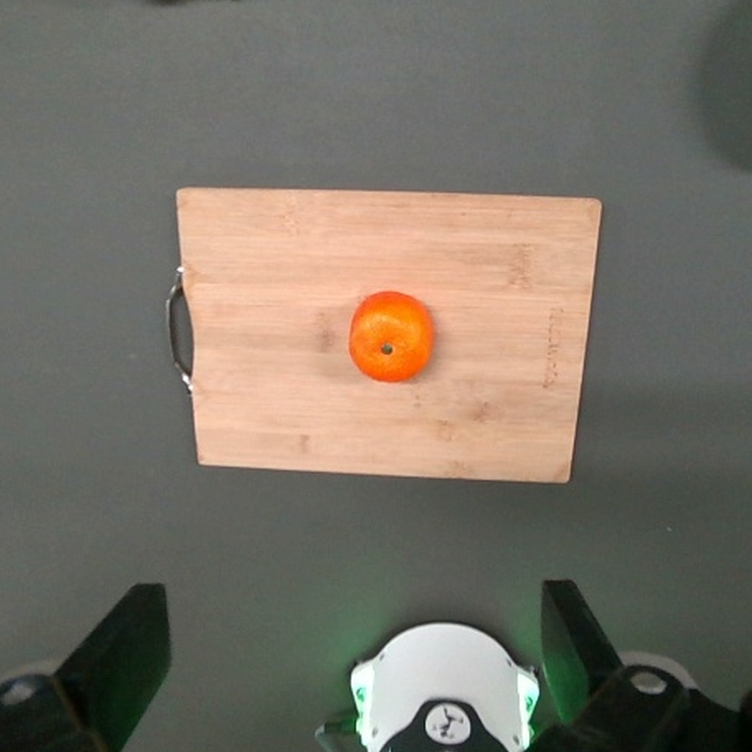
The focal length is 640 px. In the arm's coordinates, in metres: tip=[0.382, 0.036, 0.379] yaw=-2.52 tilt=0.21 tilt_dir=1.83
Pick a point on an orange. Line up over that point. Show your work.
Orange: pixel (390, 332)
Where the gripper would land: (415, 342)
Offset right in the picture: about -0.019 m
Offset up in the picture: about 0.008 m
Picture right, in the arm's axes = (cos(yaw), sin(yaw)) = (cos(-2.52), sin(-2.52)) = (-0.813, -0.582)
Picture up, in the arm's axes = (-sin(yaw), cos(yaw)) = (0.582, -0.813)
Move = offset right * picture right + offset up * picture up = -0.019 * (-0.813, -0.582) + 0.008 * (0.582, -0.813) = (0.020, 0.005) m
Goal = tip + move = (0.382, 0.036) + (0.020, 0.005) = (0.402, 0.041) m
Length of the move = sqrt(0.020^2 + 0.005^2) = 0.021 m
Lined up before moving (within 0.02 m)? 0.021 >= 0.02, so no
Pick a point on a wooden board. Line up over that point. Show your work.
Wooden board: pixel (281, 263)
Where the gripper would land: (415, 342)
Offset right in the picture: about -0.110 m
Offset up in the picture: about 0.054 m
Picture right, in the arm's axes = (cos(yaw), sin(yaw)) = (cos(-2.52), sin(-2.52)) = (-0.813, -0.582)
Picture up, in the arm's axes = (-sin(yaw), cos(yaw)) = (0.582, -0.813)
Move = offset right * picture right + offset up * picture up = -0.110 * (-0.813, -0.582) + 0.054 * (0.582, -0.813) = (0.121, 0.020) m
Goal = tip + move = (0.382, 0.036) + (0.121, 0.020) = (0.503, 0.056) m
Length of the move = sqrt(0.121^2 + 0.020^2) = 0.123 m
Lined up before moving (within 0.02 m)? 0.123 >= 0.02, so no
